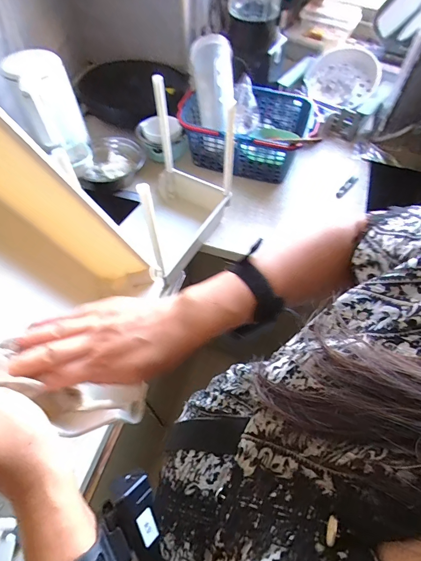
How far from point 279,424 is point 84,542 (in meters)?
0.154

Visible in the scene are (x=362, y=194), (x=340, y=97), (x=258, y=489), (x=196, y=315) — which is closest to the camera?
(x=258, y=489)

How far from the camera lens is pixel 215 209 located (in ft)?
2.718

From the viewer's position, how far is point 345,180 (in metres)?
0.931

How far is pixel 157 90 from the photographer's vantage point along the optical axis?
682 mm

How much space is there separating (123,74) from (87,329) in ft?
3.255

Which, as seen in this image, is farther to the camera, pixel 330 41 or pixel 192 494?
pixel 330 41

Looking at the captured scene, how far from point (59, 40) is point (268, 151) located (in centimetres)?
79.3

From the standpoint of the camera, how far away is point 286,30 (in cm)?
114.4

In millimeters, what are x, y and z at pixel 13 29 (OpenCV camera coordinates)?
(-537, -685, 896)

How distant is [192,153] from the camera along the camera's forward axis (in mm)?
956

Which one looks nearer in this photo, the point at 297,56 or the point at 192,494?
the point at 192,494

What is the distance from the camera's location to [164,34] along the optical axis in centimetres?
102.6

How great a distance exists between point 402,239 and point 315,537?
216 mm

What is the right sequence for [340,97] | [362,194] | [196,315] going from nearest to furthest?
[196,315], [362,194], [340,97]

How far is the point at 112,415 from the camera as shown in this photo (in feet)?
0.957

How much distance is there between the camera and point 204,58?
2.877 ft

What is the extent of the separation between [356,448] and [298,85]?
118.9 cm

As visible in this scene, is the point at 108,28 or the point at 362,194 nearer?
the point at 362,194

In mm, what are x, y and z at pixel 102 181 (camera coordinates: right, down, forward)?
(-290, -266, 883)

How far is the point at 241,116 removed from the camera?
92.6 cm

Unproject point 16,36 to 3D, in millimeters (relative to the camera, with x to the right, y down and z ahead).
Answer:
(-537, -676, 908)

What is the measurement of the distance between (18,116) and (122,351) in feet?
3.005
